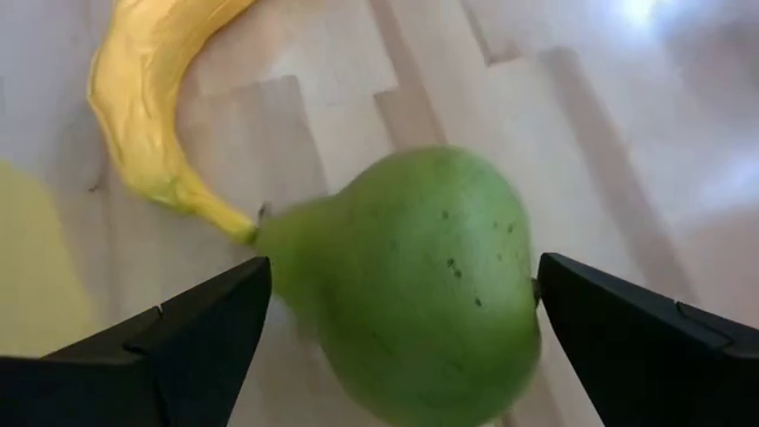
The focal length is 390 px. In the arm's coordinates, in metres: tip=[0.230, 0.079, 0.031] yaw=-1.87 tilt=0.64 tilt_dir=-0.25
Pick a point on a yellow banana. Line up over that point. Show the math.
Yellow banana: pixel (161, 29)
Spot straight below the gripper: (408, 290)
Error right in the picture ≈ -0.094 m
Error up in the picture ≈ 0.094 m
Picture right, in the arm's axes = (cos(yaw), sin(yaw)) = (cos(-1.87), sin(-1.87)) = (-0.295, -0.956)
Picture up, in the arm's axes = (-sin(yaw), cos(yaw)) = (0.956, -0.295)
Move = error right · picture right + error up · picture up = -0.094 · (-0.295, -0.956) + 0.094 · (0.956, -0.295) = (0.118, 0.062) m
Goal = tip + move = (0.230, 0.079) + (0.118, 0.062) = (0.348, 0.141) m
Distance to move = √(0.118² + 0.062²) = 0.133 m
Already lined up (within 0.02 m)? 0.133 ≥ 0.02, so no
